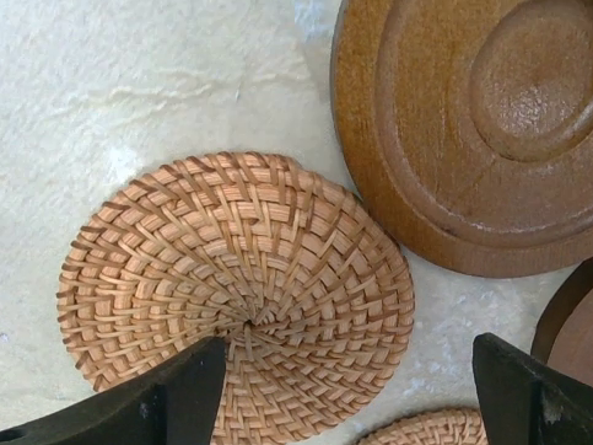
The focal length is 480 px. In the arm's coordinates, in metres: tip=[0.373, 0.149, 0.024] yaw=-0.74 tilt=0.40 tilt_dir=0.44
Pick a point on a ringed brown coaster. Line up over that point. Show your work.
Ringed brown coaster: pixel (243, 248)
Where the gripper would land: (345, 333)
Offset right in the image ≈ -0.028 m
Offset up in the image ≈ 0.031 m
Image right, in the arm's axes = (cos(yaw), sin(yaw)) = (cos(-0.74), sin(-0.74)) = (0.738, -0.674)
Image up, in the arm's axes = (-sin(yaw), cos(yaw)) = (0.674, 0.738)
Move = offset right × image right + offset up × image up = -0.028 × (0.738, -0.674) + 0.031 × (0.674, 0.738) = (0.000, 0.042) m
Target = tip + move = (0.373, 0.149) + (0.000, 0.042) = (0.373, 0.191) m
Distance to move = √(0.000² + 0.042²) = 0.042 m
Lined up before moving (within 0.02 m)? 0.042 ≥ 0.02, so no
